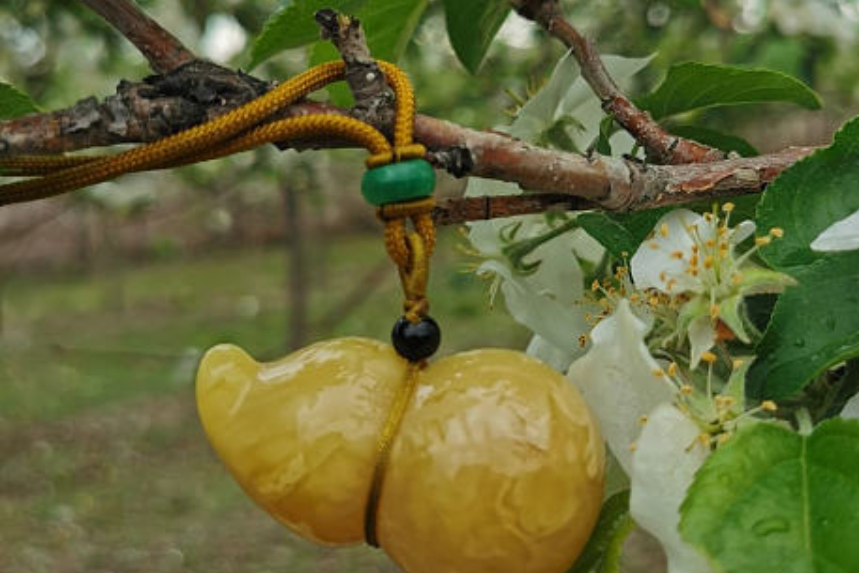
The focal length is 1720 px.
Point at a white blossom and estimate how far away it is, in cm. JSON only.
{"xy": [647, 434], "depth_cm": 21.0}
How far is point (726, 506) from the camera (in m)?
0.191
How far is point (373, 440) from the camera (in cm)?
21.3
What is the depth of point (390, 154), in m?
0.213
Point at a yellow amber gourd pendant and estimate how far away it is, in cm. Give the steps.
Pixel: (427, 451)
Edge pixels: (198, 399), (596, 508)
Span in pixels = √((596 - 198)² + (508 - 399)²) = 413 px
Physical span ≈ 5.1 cm
Depth = focal length × physical span / span in pixels = 1720 × 5.1 / 413 = 21.2 cm
